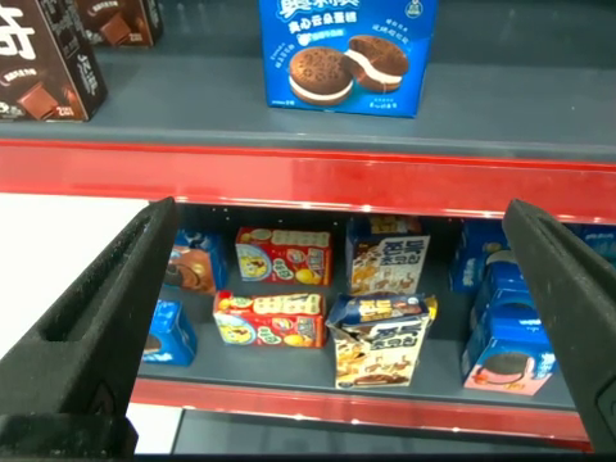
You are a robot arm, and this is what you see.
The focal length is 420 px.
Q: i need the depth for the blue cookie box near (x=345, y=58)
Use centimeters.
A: Roughly 27.7 cm from the viewpoint.
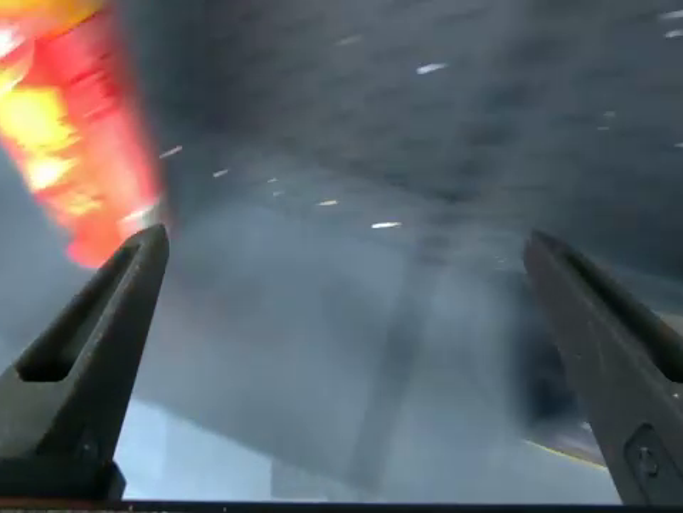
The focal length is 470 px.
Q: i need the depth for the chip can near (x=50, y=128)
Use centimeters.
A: Roughly 23.4 cm from the viewpoint.
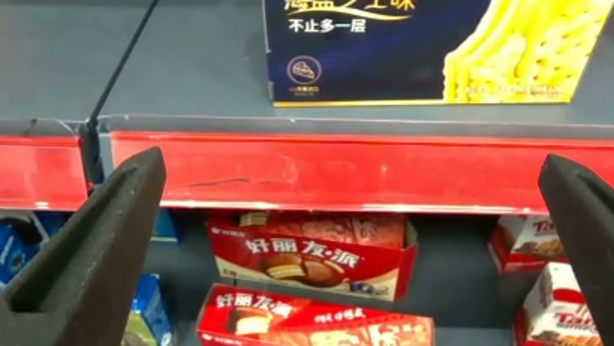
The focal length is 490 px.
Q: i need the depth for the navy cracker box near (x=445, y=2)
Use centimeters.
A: Roughly 22.2 cm from the viewpoint.
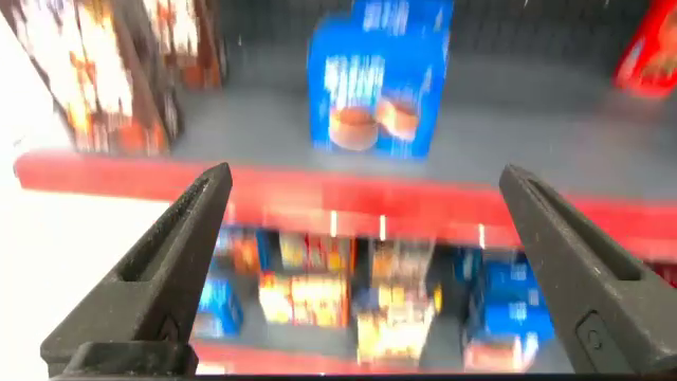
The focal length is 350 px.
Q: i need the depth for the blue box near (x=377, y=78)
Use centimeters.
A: Roughly 27.3 cm from the viewpoint.
